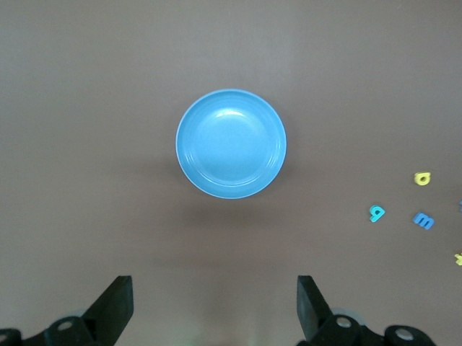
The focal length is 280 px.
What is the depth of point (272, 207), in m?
0.56
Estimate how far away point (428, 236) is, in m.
0.57
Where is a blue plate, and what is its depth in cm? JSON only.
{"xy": [232, 144], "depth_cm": 52.2}
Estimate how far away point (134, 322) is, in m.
0.62
